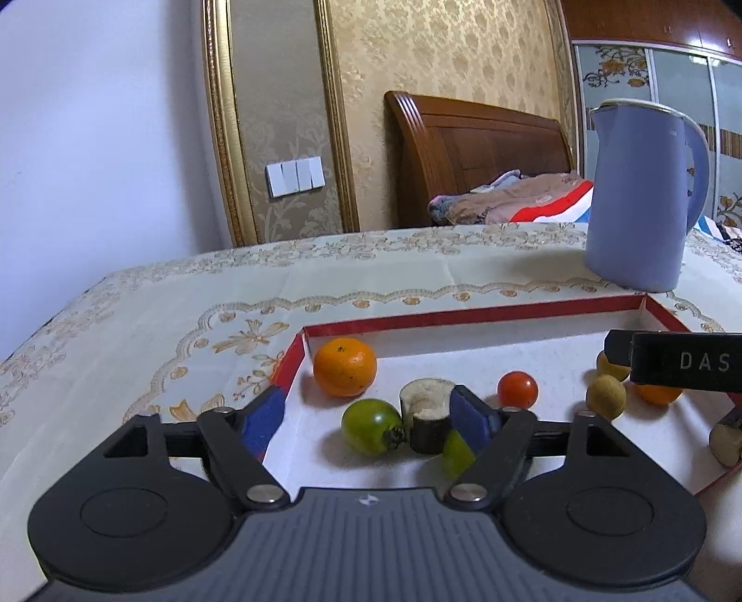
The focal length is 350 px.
Is the green tomato at [371, 426] thinner than 2 centimeters in width? (Y/N)
N
Relative to where the green tomato at [371, 426] is, is the shallow red-rimmed box at [464, 317] closer to the lens or farther from it?
farther
With respect to the green tomato at [371, 426], is the red cherry tomato at [518, 389] on the right or the left as seen in the photo?
right
With the green tomato at [371, 426] as the fixed target, is the shallow red-rimmed box at [464, 317] moved down or up in the image?
down
Going from the shallow red-rimmed box at [464, 317] to the red cherry tomato at [518, 389], what are the camera-frame left/right, up/down and forward/back distances? (Unit: centimeters)
right 1.9 centimeters, down 4.3 centimeters, back 6.6 centimeters
